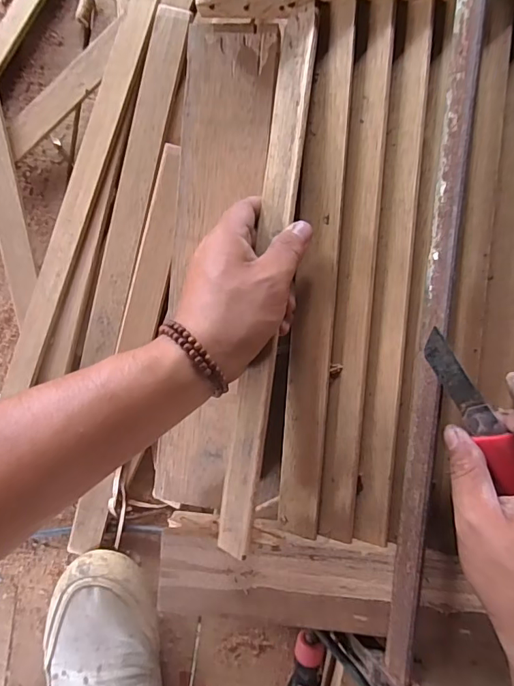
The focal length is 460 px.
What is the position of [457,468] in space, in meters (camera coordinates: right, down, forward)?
(0.123, 0.077, 0.283)

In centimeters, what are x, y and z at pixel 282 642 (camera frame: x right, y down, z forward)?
(2.5, 29.7, 46.1)

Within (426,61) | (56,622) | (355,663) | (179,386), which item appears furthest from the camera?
(56,622)

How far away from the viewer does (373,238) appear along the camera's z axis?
0.32 m

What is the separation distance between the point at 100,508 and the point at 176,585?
0.14 meters

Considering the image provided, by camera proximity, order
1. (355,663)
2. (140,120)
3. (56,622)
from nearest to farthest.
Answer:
(355,663) < (140,120) < (56,622)

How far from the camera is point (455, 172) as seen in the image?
288mm

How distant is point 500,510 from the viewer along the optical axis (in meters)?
0.26

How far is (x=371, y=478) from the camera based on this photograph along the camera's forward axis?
0.34 metres

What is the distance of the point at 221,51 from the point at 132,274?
0.19m

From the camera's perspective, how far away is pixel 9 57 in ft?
1.39

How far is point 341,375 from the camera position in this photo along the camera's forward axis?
33.4 centimetres

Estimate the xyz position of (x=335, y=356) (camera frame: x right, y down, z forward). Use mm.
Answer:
(58, 10, 335)

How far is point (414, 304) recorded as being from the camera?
32.3 cm

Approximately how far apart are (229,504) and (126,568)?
0.586 ft

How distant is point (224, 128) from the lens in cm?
34.8

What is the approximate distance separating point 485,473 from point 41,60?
1.702 ft

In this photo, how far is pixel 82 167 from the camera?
0.40 metres

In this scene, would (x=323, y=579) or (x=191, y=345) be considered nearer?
(x=191, y=345)

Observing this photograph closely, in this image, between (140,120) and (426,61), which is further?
(140,120)

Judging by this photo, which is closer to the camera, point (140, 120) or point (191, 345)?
point (191, 345)

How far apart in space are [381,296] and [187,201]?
0.17m

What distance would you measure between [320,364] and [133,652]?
1.073ft
